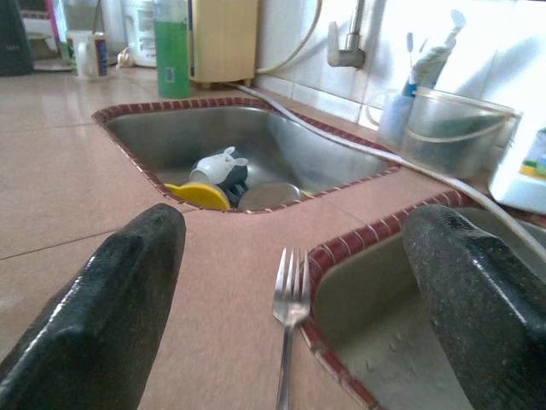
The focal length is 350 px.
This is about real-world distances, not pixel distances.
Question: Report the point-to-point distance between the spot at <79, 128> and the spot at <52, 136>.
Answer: 4.0cm.

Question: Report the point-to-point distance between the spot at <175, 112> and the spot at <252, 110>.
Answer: 15.1cm.

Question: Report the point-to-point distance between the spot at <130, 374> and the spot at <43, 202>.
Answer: 28.5cm.

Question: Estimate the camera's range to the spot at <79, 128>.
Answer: 46.3cm.

